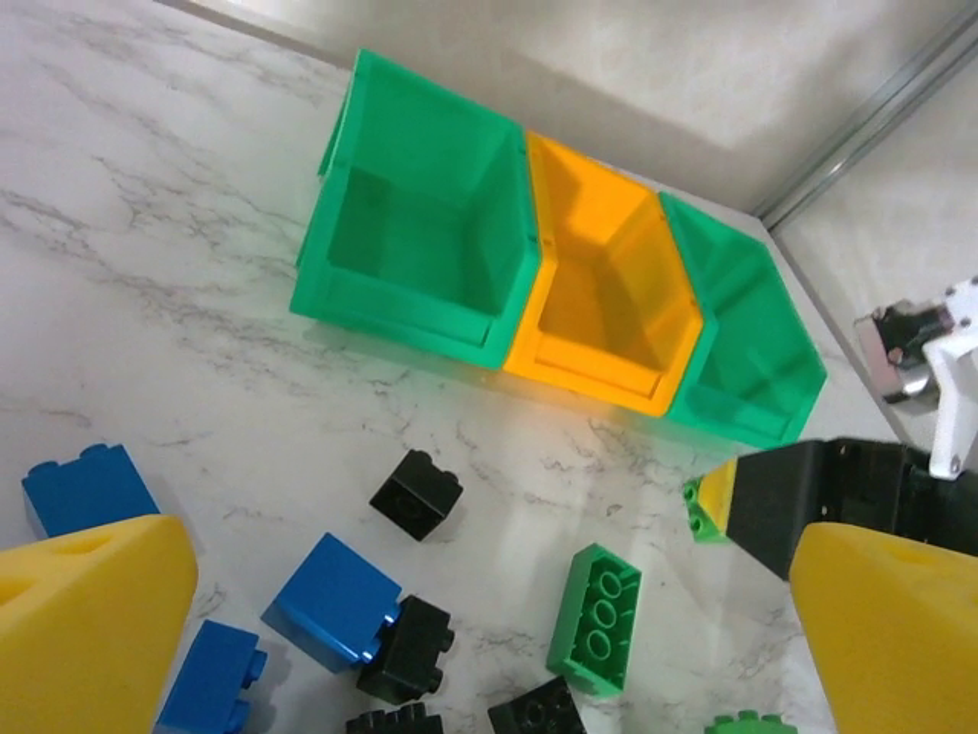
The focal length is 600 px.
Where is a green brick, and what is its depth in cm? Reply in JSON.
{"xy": [596, 620], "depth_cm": 28.5}
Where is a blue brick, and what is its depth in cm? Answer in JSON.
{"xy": [333, 604], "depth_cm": 22.3}
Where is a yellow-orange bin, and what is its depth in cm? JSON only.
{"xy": [608, 329], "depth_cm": 45.3}
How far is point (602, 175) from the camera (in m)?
0.441
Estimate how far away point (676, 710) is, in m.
0.303
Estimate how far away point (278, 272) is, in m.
0.342
